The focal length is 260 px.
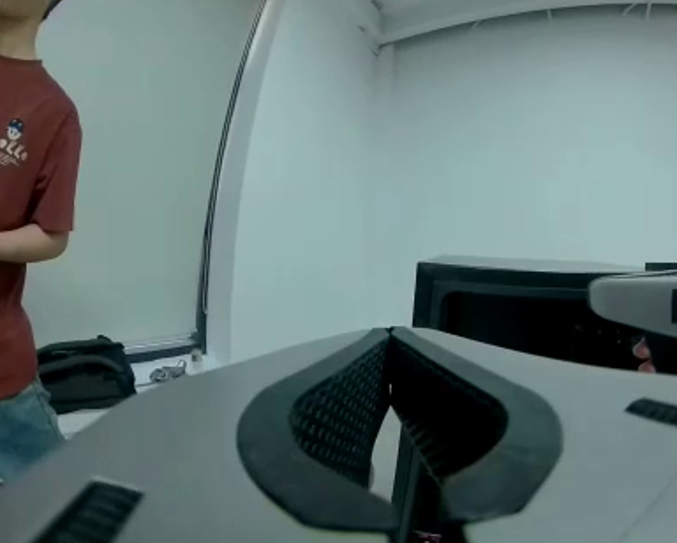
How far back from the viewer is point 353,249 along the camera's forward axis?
1854mm

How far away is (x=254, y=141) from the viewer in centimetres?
114.0

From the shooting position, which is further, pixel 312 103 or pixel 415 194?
pixel 415 194

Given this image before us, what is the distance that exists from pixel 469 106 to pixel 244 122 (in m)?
1.429

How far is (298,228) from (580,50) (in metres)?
2.175

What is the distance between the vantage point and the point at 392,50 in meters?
1.666

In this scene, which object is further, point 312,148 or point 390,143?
point 390,143

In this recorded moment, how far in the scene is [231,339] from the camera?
1.263 meters

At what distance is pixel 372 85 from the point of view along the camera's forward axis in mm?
1733

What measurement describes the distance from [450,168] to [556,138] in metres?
0.710

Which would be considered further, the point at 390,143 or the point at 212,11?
the point at 390,143

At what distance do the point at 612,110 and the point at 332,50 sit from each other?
1.855m

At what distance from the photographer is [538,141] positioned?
118.1 cm

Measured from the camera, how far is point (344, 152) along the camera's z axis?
1.619 meters

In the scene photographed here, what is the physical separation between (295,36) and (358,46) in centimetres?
67.9

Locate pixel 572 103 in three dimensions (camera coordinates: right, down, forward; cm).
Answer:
(141.0, -96.1, 100.4)

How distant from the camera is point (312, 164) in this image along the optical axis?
4.721ft

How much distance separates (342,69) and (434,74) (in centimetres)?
70.5

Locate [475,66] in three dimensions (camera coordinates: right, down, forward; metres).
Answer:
(0.930, -1.413, 1.325)

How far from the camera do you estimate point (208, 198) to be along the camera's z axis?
1285 mm

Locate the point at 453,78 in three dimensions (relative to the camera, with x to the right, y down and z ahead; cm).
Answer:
(79.4, -135.2, 143.1)
